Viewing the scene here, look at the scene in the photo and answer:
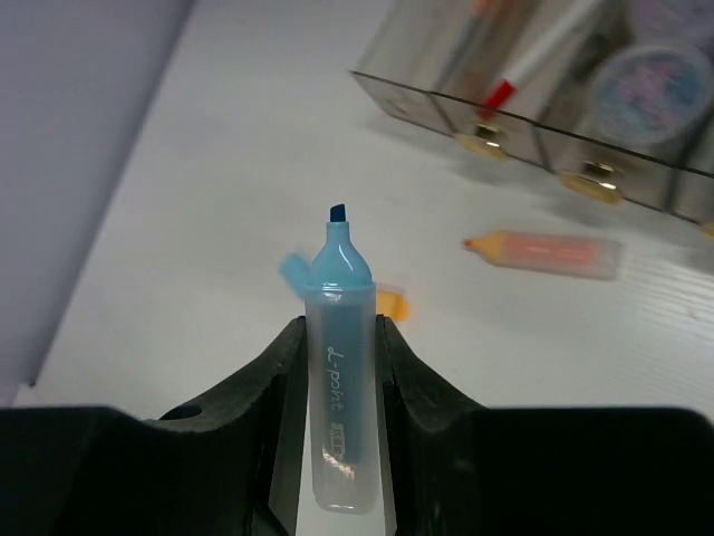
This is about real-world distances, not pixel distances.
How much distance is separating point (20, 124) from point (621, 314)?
672 mm

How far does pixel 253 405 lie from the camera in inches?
3.01

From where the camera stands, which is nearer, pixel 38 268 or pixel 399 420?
pixel 399 420

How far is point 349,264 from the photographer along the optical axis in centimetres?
14.1

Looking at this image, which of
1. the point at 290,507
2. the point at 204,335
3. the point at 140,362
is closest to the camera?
the point at 290,507

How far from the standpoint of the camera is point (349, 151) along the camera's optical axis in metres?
0.41

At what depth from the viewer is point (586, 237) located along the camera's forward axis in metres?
0.28

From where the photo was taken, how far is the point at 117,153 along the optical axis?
0.63 meters

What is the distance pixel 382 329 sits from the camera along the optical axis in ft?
0.42

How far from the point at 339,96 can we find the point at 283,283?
19.3 centimetres

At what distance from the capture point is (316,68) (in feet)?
1.53

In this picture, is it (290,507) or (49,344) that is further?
(49,344)

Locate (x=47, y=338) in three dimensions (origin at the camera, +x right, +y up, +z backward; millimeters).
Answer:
(-452, -98, -633)

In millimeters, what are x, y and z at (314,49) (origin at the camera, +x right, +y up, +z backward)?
(-49, 240, -474)

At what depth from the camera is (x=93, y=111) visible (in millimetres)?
594

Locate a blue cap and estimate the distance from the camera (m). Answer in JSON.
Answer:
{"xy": [293, 271], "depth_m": 0.392}

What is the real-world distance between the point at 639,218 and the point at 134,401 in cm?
50.8

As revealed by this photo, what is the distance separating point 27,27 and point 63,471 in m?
0.68
